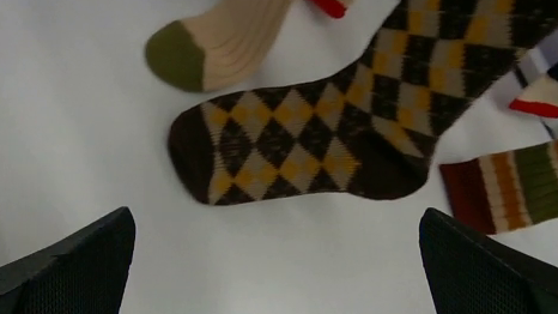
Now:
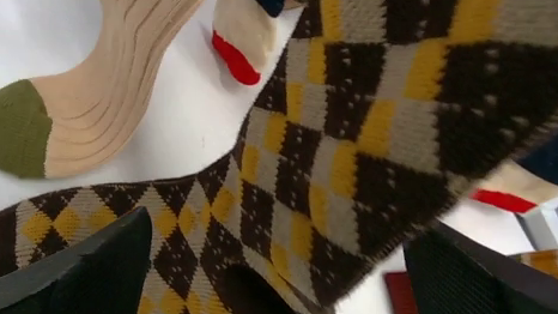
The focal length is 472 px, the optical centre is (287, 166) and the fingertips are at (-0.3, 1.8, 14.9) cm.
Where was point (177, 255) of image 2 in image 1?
[316, 132]
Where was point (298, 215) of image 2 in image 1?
[420, 87]
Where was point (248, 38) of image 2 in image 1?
out of view
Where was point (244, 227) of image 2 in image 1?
[375, 104]
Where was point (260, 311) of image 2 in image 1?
[378, 159]
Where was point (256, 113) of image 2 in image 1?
[384, 31]
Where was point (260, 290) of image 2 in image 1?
[379, 146]
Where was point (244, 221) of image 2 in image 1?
[375, 99]
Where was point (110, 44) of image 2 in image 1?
out of view
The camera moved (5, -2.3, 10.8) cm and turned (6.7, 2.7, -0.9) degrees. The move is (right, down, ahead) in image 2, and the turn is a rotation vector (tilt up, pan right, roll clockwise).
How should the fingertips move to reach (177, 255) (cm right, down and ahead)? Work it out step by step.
Same point in image 1: (316, 132)
Lens distortion: small
With the camera's turn undone = (316, 132) rotated by (-6.7, -2.7, 0.9) degrees = (294, 188)
Disparity in x = 294 - 177 = 117 px
Pixels from centre = 294 - 287 = 7 px
Depth = (focal length × move right - pixels from centre × move ahead) / disparity = (472 × 5 - 7 × 10.8) / 117 = (2360 - 75.6) / 117 = 2284.4 / 117 = 19.5 cm
Right of the camera = (x - centre x) × depth / focal length = (177 - 287) × 19.5 / 472 = -4.5 cm
Down from the camera = (y - centre y) × depth / focal length = (255 - 166) × 19.5 / 472 = 3.7 cm
Offset = (right, down, depth) - fingertips = (-4.5, 3.7, 19.5) - (-0.3, 1.8, 14.9) = (-4.2, 1.9, 4.6) cm
Is that point where the fingertips would close? no
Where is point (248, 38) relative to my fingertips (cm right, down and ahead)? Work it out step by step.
Same point in image 1: out of view, so can't triangulate
Estimated depth ≈ 32.7 cm
Right of the camera = (x - centre x) × depth / focal length = (248 - 287) × 32.7 / 472 = -2.7 cm
Down from the camera = (y - centre y) × depth / focal length = (38 - 166) × 32.7 / 472 = -8.9 cm
Offset = (right, down, depth) - fingertips = (-2.7, -8.9, 32.7) - (-0.3, 1.8, 14.9) = (-2.4, -10.7, 17.8) cm
Is that point where the fingertips would close? no
